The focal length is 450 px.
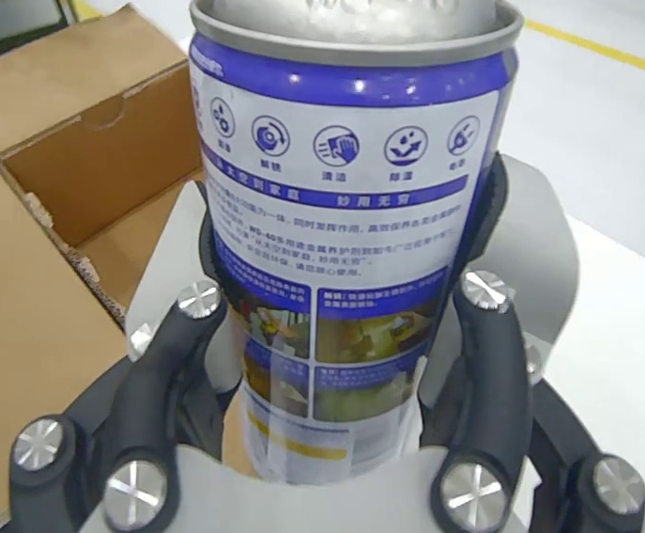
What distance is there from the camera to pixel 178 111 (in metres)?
0.506

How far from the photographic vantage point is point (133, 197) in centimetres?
54.2

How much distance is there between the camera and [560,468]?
78mm

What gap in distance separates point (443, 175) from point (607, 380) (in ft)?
1.460

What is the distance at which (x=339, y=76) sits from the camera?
65 mm

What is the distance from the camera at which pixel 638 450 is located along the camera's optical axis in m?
0.396

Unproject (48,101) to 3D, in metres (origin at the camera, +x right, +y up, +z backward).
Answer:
(-0.278, 0.163, -0.426)

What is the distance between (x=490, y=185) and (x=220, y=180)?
2.32 inches

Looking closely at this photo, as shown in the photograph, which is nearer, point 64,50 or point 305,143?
point 305,143

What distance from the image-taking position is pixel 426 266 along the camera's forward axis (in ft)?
0.303

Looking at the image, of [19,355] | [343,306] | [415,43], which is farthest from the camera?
[19,355]

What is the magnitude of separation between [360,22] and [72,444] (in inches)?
3.21

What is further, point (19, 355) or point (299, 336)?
point (19, 355)

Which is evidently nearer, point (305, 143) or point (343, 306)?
point (305, 143)

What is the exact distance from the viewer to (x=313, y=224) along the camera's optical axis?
0.082 metres

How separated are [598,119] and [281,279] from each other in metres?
1.908

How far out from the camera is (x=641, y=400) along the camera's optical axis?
41.7 centimetres

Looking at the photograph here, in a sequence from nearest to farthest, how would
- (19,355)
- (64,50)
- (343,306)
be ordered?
(343,306) → (19,355) → (64,50)

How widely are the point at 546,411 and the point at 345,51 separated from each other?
7.2 cm

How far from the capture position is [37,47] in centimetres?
44.6

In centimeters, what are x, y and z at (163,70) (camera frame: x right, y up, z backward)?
(-17.5, 20.8, -45.8)

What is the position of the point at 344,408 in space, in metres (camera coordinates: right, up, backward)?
(0.005, -0.034, -0.115)

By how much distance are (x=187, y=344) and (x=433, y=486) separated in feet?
0.156
